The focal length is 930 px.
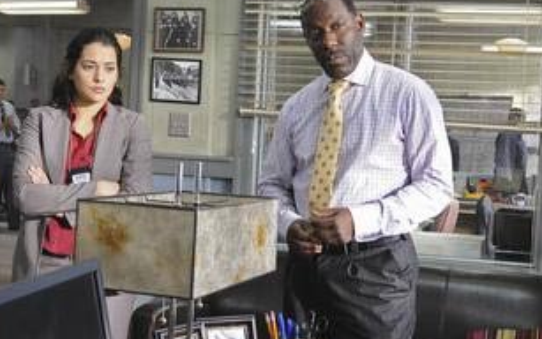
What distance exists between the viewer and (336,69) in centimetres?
271

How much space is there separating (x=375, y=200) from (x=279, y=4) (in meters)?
2.87

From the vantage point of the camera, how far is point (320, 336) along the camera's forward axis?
2.48 m

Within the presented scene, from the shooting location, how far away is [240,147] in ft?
17.7

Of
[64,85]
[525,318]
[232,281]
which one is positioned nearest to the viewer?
[232,281]

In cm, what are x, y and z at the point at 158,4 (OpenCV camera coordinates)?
(-67, -98, 551)

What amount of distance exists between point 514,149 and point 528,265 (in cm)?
64

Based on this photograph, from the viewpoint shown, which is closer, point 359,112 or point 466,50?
point 359,112

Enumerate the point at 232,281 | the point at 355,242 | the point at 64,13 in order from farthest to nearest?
the point at 64,13, the point at 355,242, the point at 232,281

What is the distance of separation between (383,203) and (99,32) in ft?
4.23

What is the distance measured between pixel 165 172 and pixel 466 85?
1805mm

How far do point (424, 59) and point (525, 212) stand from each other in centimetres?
100

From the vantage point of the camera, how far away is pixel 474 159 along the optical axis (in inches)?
201

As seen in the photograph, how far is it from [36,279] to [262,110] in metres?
4.11

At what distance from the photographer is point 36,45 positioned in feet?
39.8

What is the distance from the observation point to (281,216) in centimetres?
264

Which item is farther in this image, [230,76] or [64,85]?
[230,76]

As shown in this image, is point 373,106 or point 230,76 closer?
point 373,106

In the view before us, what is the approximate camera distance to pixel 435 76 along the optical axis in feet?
16.7

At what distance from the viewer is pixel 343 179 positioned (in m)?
2.64

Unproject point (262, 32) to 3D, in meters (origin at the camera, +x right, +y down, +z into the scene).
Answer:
(-0.05, -0.79, 5.32)

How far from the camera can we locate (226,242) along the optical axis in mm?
1596

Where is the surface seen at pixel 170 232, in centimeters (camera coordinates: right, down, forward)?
(-16, 10, 149)
